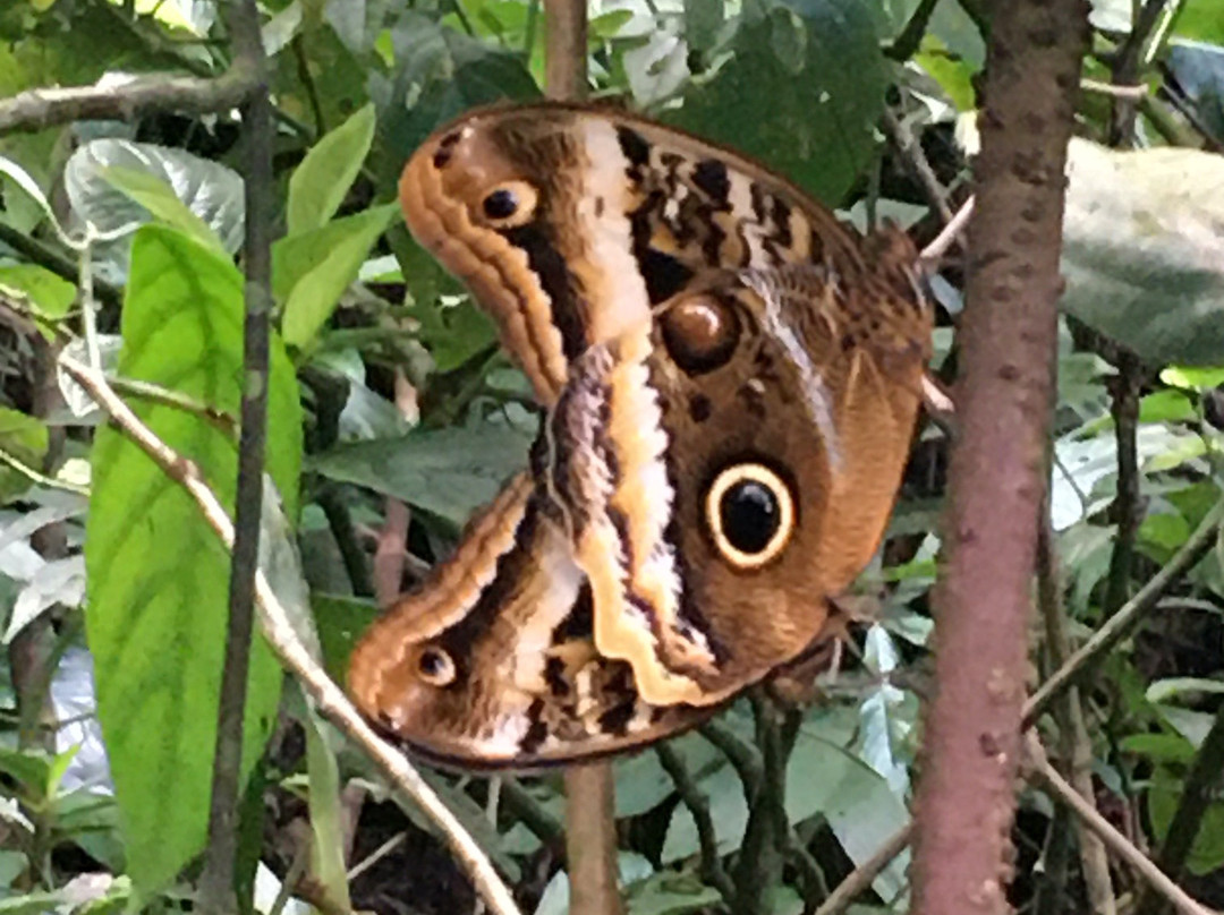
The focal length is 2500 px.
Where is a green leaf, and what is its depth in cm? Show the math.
Pixel: (173, 554)
Edge pixels: (154, 887), (194, 241)
Apparent size = sqrt((194 - 154)^2 + (887 - 241)^2) = 647 px
Real size: about 10.5 cm
Depth = focal length * real size / apparent size = 2500 * 10.5 / 647 = 40.6 cm
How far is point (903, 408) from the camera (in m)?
0.326
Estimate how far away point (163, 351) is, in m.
0.404
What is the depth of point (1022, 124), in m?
0.264
